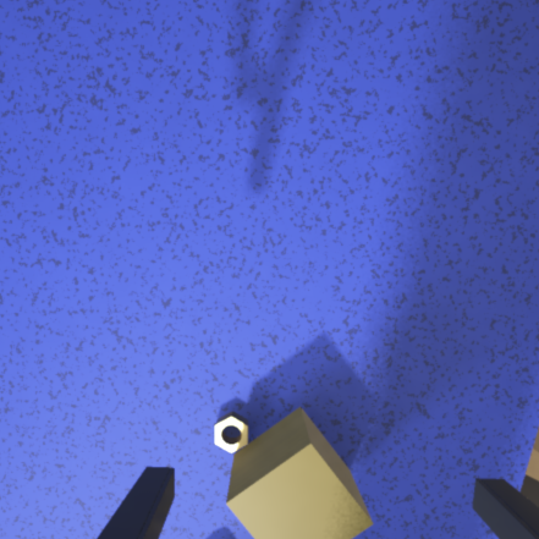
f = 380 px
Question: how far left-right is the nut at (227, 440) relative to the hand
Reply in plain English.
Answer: The left-right offset of the nut at (227, 440) with respect to the end effector is 39 millimetres left.

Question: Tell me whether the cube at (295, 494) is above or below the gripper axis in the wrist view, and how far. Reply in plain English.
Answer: Relative to where the jaws point in the wrist view, the cube at (295, 494) is 43 millimetres down.

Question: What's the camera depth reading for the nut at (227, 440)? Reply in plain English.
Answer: The nut at (227, 440) has a depth from the camera of 230 millimetres.

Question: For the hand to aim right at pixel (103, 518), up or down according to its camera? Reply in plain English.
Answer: In the camera picture, the vertical way to aim at pixel (103, 518) is down.

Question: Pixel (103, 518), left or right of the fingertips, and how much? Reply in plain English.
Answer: Compared with the fingertips, pixel (103, 518) sits off to the side by 120 millimetres left.

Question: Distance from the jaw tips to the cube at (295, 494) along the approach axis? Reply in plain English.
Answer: Along where the gripper points, the separation between its tips and the cube at (295, 494) is 64 millimetres.

